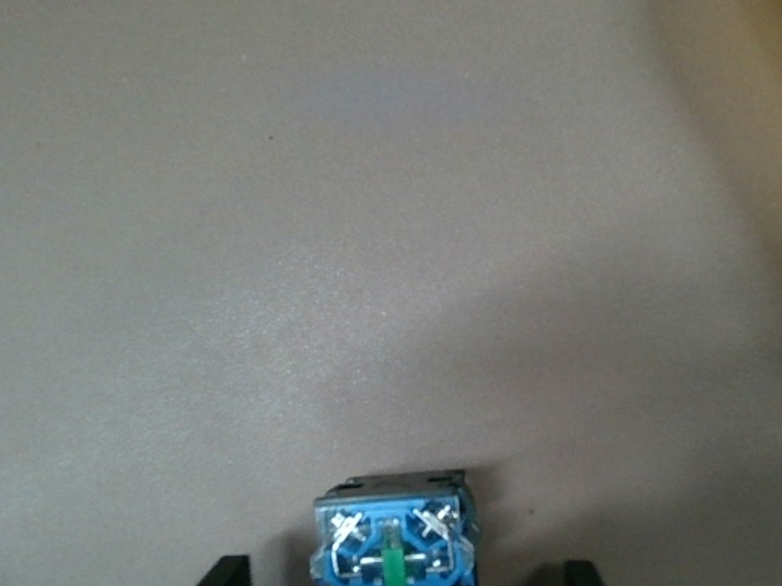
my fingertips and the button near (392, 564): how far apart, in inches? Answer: 1.5 inches.
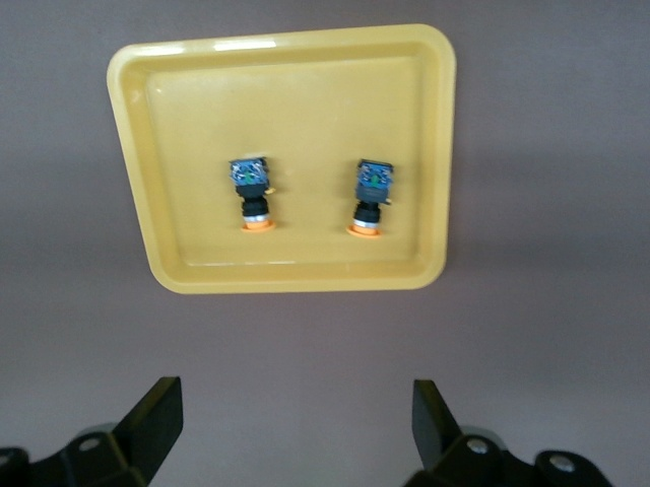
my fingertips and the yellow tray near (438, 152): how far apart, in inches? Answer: 11.9 inches.
